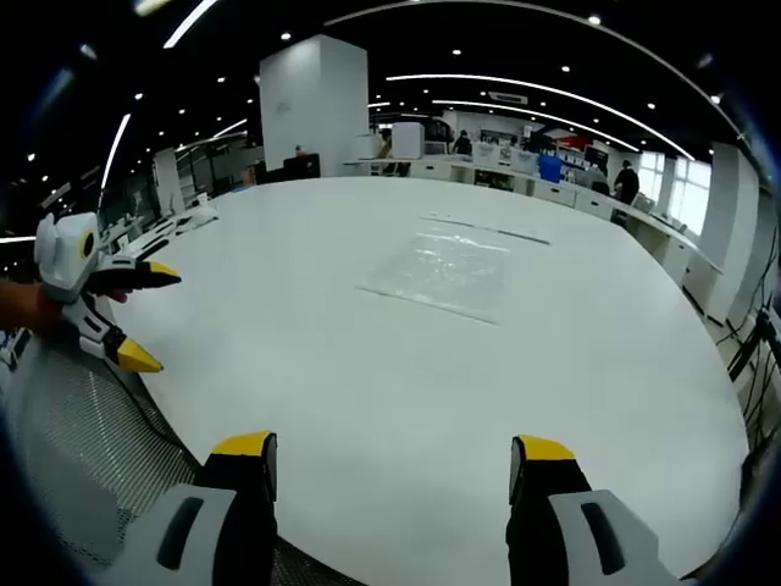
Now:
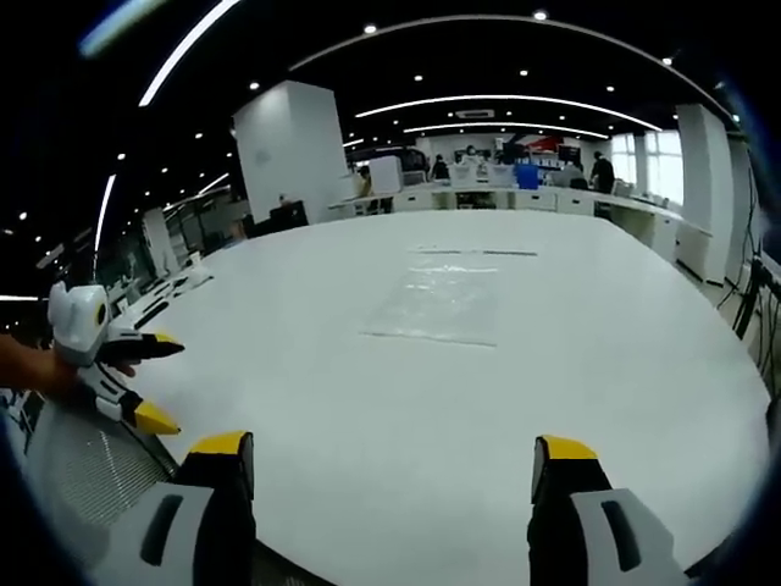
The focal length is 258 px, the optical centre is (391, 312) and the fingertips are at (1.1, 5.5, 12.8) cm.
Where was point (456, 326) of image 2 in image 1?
[460, 298]
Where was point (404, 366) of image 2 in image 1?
[402, 330]
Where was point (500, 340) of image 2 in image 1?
[503, 319]
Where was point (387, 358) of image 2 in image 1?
[385, 318]
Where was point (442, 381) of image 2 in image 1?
[439, 351]
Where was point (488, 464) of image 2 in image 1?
[475, 448]
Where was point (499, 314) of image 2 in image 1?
[505, 294]
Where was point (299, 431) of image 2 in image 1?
[286, 385]
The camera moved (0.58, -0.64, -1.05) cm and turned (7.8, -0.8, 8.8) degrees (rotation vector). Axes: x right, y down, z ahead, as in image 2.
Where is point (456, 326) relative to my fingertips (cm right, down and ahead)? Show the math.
Match in image 1: (460, 298)
Lens distortion: small
With the camera's turn undone = (460, 298) rotated by (-7.8, 0.8, -8.8) degrees = (464, 322)
Parallax in x = 464 - 456 = 8 px, too small to triangulate
Estimated depth: about 31.6 cm
Right of the camera = (x - centre x) * depth / focal length = (456 - 391) * 31.6 / 258 = 8.0 cm
Down from the camera = (y - centre y) * depth / focal length = (326 - 312) * 31.6 / 258 = 1.7 cm
Offset = (right, down, depth) - fingertips = (8.0, 1.7, 31.6) - (1.1, 5.5, 12.8) = (6.9, -3.8, 18.8) cm
Between the fingers? no
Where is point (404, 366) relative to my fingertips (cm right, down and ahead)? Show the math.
Match in image 1: (402, 330)
Lens distortion: small
With the camera's turn undone = (402, 330) rotated by (-7.8, 0.8, -8.8) degrees = (411, 364)
Parallax in x = 411 - 404 = 7 px, too small to triangulate
Estimated depth: about 26.6 cm
Right of the camera = (x - centre x) * depth / focal length = (404 - 391) * 26.6 / 258 = 1.3 cm
Down from the camera = (y - centre y) * depth / focal length = (366 - 312) * 26.6 / 258 = 5.6 cm
Offset = (right, down, depth) - fingertips = (1.3, 5.6, 26.6) - (1.1, 5.5, 12.8) = (0.2, 0.1, 13.8) cm
Between the fingers? no
